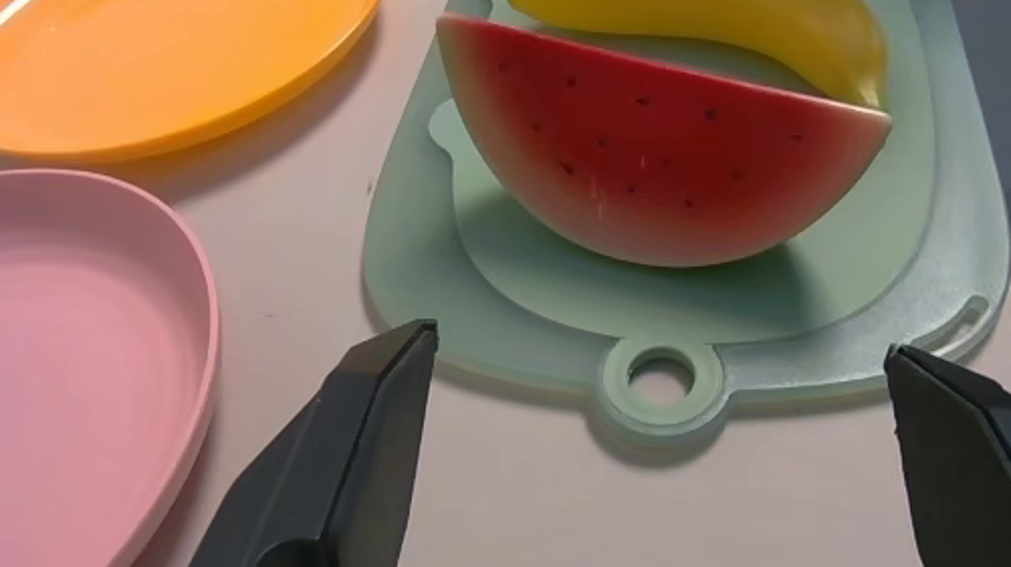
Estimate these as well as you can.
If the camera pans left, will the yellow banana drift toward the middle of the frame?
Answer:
No
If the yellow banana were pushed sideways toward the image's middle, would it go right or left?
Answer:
Left
